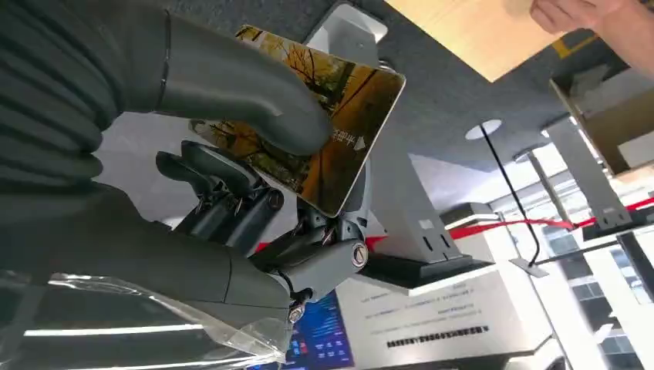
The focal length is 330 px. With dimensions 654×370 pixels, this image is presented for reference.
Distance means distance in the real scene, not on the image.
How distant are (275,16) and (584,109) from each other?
2327mm

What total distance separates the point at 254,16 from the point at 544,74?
1.871m

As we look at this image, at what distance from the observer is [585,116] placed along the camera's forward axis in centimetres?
234.8

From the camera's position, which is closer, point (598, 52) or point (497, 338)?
point (598, 52)

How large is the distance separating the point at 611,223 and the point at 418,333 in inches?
110.70

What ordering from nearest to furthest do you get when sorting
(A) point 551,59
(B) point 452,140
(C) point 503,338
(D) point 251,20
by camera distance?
(D) point 251,20
(A) point 551,59
(B) point 452,140
(C) point 503,338

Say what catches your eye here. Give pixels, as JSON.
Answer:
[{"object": "card", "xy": [340, 108]}]

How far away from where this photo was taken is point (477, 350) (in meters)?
4.123

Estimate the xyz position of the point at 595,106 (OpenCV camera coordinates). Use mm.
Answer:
(1882, -568, 2322)

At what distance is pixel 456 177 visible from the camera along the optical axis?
138.43 inches

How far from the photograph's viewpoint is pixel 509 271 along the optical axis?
157.87 inches

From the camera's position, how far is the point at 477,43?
0.460m

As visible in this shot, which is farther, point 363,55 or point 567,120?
point 567,120

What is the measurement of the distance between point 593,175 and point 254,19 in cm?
281.8

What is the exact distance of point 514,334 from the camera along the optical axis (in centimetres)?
387.7

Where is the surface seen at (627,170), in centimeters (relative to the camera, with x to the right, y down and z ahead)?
(169.4, -9.4, 186.9)

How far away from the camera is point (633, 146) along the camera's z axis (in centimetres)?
185.3

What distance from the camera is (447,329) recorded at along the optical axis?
4.317m
